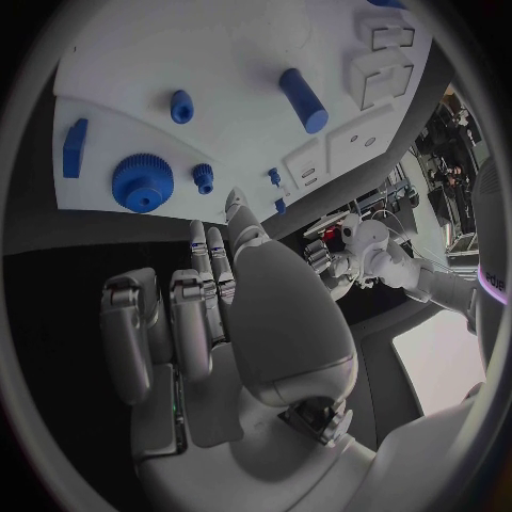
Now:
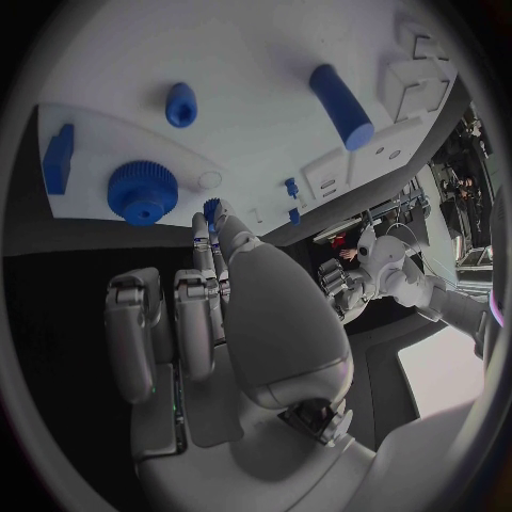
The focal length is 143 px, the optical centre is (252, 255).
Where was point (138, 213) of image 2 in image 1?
[139, 200]
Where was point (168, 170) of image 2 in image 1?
[165, 162]
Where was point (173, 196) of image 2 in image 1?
[170, 185]
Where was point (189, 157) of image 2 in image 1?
[184, 150]
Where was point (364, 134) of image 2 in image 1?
[319, 120]
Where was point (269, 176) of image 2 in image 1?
[253, 166]
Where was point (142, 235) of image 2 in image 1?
[138, 228]
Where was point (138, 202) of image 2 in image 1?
[140, 188]
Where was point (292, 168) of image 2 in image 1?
[274, 158]
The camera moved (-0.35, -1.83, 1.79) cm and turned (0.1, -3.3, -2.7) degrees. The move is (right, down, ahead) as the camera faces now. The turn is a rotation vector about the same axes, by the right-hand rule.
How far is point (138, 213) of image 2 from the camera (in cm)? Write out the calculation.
In image 1: (139, 200)
Lens distortion: too large to triangulate
Depth by eye ≈ 9.2 cm
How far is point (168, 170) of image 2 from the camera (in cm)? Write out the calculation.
In image 1: (165, 162)
Lens distortion: too large to triangulate
Depth by eye ≈ 9.4 cm
